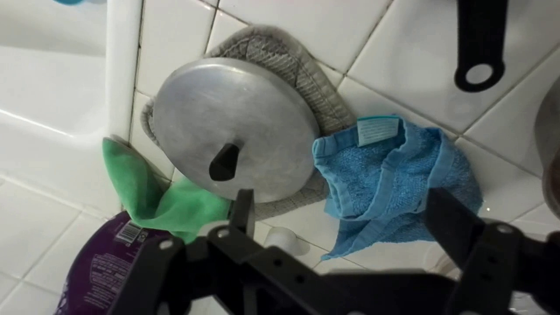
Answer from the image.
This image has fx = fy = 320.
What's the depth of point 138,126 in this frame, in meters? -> 0.339 m
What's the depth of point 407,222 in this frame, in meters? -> 0.314 m
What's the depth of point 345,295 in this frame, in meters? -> 0.077 m
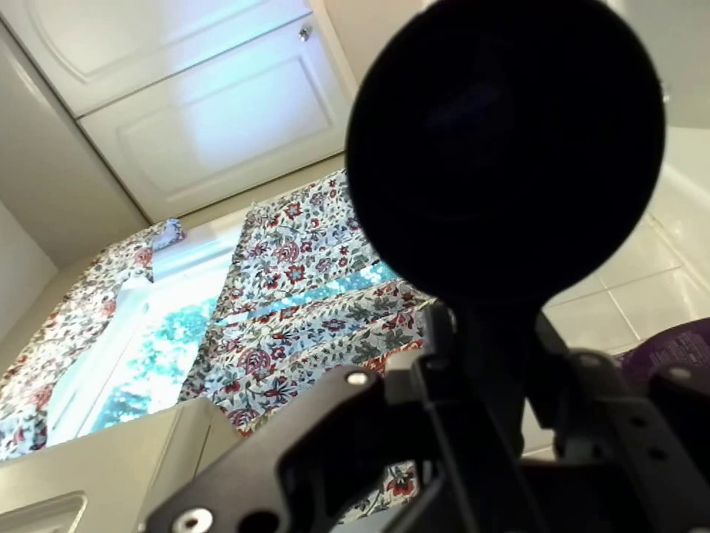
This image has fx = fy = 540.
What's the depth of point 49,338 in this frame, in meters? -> 1.644 m
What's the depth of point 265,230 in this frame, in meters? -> 1.509 m
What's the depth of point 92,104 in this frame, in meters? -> 2.211 m
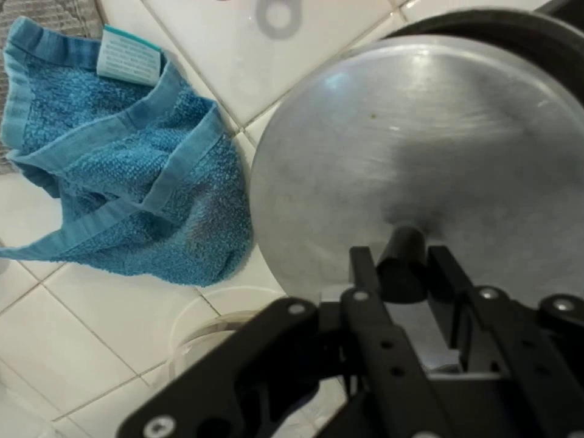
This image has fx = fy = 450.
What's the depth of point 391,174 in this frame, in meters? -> 0.170 m
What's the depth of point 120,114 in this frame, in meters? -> 0.261 m
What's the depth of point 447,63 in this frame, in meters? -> 0.145 m
